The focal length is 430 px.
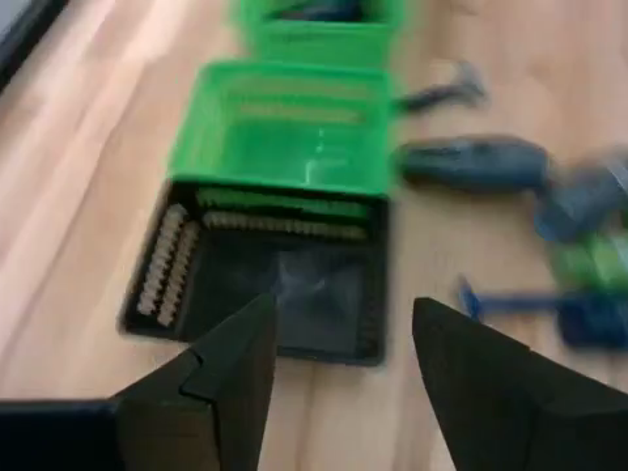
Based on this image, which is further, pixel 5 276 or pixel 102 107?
pixel 102 107

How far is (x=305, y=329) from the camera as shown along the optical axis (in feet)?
0.94

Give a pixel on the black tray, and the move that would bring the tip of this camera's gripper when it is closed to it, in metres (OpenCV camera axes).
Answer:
(264, 283), offset (-0.043, 0.014, 0.193)

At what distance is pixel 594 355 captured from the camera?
0.895 ft

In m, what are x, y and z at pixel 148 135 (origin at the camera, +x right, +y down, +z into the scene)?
(-0.150, -0.091, 0.381)

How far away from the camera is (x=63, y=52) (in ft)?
1.45

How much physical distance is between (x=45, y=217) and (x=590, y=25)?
0.54m

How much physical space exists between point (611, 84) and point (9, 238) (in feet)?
1.75

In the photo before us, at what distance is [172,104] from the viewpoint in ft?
1.31

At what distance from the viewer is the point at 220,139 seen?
0.36 metres

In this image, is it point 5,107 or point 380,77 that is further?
point 5,107

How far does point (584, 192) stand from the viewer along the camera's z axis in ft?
0.92

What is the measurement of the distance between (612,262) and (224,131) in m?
0.30

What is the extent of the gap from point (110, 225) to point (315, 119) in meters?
0.19

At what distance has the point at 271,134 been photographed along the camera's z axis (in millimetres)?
369

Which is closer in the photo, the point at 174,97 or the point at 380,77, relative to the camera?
the point at 380,77

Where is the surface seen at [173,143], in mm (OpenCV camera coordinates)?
(-125, -82, 375)

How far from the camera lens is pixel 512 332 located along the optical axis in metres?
0.28
